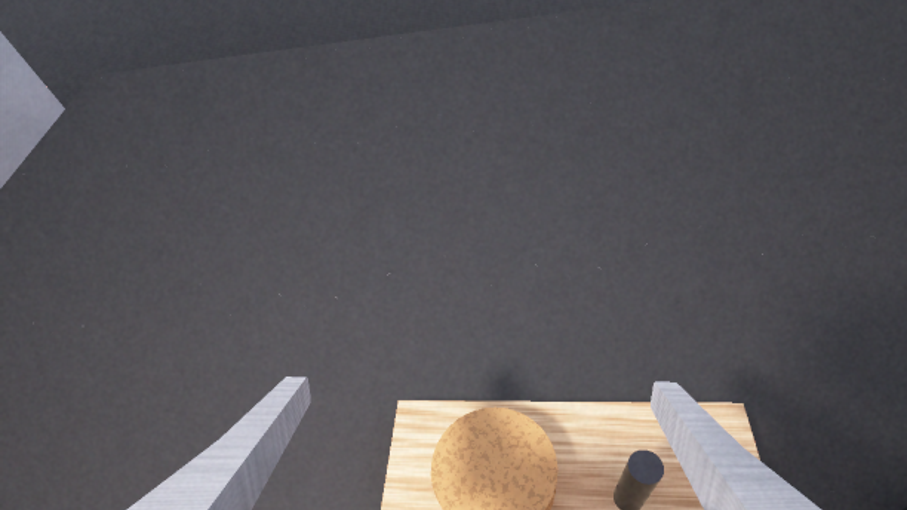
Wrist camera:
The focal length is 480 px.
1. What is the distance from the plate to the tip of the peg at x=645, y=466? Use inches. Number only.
1.6
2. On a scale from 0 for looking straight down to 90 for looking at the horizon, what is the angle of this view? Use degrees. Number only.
43
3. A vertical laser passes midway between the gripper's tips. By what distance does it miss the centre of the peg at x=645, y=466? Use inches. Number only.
2.2
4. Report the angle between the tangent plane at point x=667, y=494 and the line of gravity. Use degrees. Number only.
90
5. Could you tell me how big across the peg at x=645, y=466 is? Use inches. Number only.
0.5
